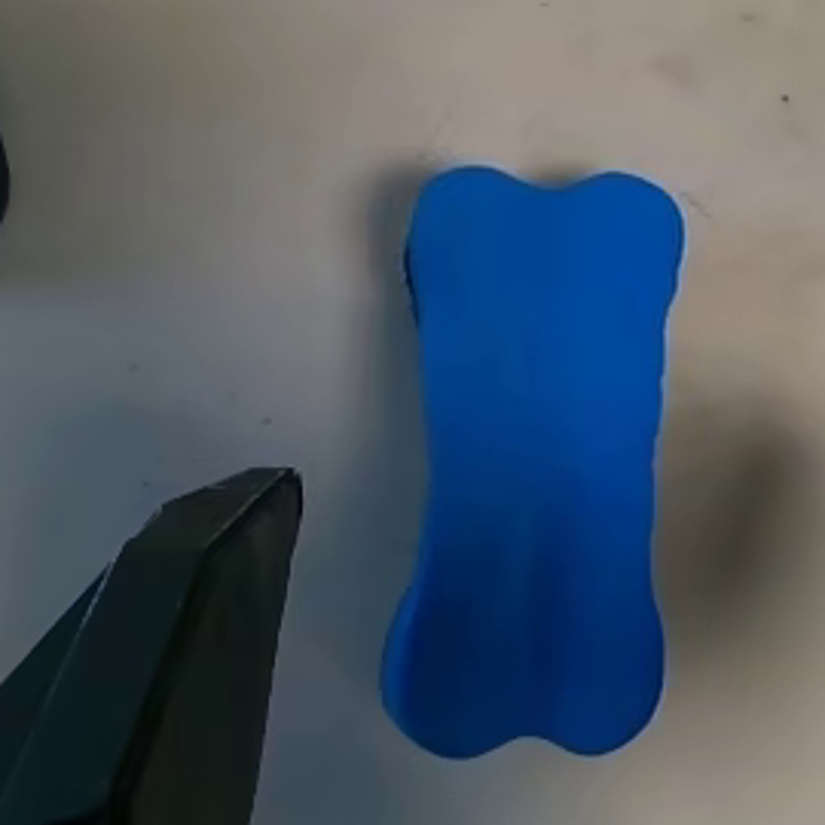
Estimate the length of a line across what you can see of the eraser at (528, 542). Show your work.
Real size ≈ 6.3 cm
Endpoints: (519, 737), (547, 185)
Size in the image = √((547 - 519)² + (737 - 185)²) = 553 px
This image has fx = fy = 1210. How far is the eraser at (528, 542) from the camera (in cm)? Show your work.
Distance from the camera = focal length · real size / size in the image = 1210 · 6.3 / 553 = 13.8 cm
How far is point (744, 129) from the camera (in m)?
0.153
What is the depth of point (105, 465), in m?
0.155
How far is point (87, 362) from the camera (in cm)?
15.6
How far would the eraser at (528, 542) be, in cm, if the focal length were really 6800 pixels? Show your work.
Distance from the camera = focal length · real size / size in the image = 6800 · 6.3 / 553 = 77.5 cm
